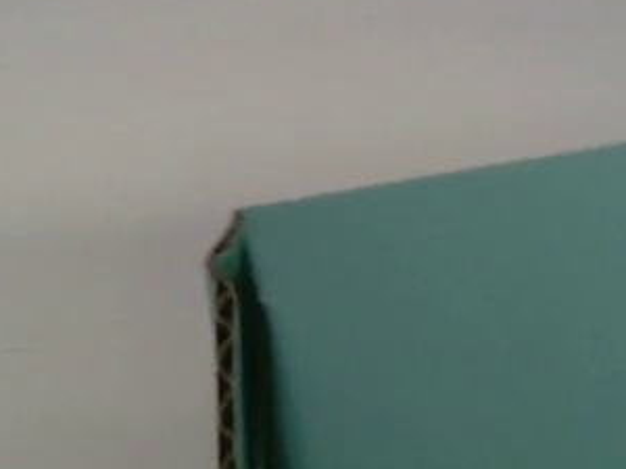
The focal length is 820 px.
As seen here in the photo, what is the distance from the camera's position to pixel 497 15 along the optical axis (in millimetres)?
486

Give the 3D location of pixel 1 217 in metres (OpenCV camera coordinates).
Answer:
(-0.132, -0.007, 0.337)

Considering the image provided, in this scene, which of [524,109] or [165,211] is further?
[524,109]

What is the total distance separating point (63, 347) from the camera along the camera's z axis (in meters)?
0.297

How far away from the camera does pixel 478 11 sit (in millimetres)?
486

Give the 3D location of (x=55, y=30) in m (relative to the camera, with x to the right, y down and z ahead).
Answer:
(-0.138, -0.109, 0.433)

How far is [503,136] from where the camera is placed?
0.412 meters

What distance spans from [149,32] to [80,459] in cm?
25.3

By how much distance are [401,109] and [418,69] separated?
0.036 metres

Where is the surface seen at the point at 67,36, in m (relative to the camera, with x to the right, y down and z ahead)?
(-0.130, -0.105, 0.429)

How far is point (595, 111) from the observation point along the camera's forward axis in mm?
433

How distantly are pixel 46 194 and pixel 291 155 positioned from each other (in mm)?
113

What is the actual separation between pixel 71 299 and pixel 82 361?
30 mm

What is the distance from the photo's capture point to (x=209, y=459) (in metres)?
0.274

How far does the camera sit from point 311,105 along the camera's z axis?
1.349ft

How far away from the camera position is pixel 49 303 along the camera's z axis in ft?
1.018

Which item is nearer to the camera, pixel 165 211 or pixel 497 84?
pixel 165 211

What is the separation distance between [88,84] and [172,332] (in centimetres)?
15.8

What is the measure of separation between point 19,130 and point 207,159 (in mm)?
89

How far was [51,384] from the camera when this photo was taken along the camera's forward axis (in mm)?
286
